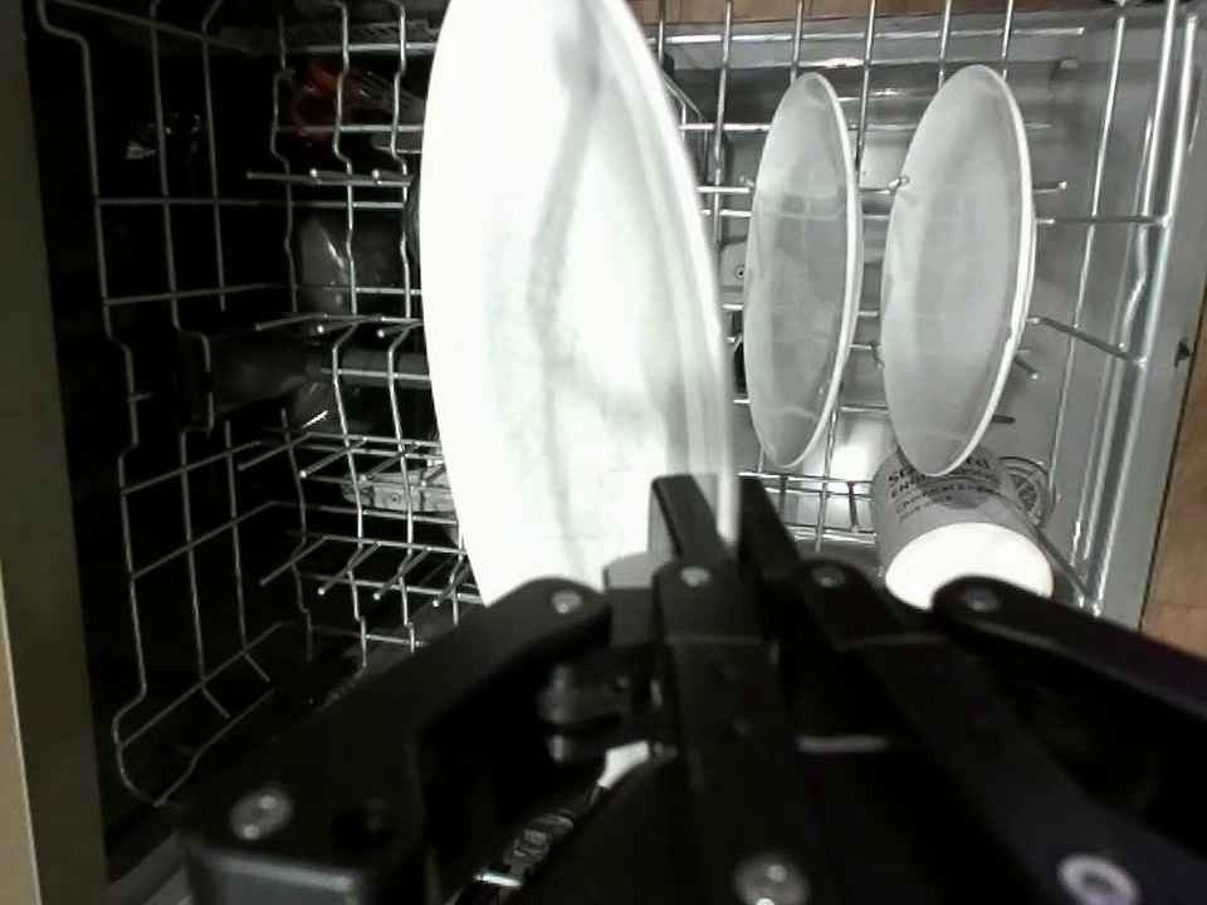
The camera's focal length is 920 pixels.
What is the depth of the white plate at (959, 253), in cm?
43.2
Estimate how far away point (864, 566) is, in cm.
59.0
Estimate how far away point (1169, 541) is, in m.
1.102
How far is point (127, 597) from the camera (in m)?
0.574
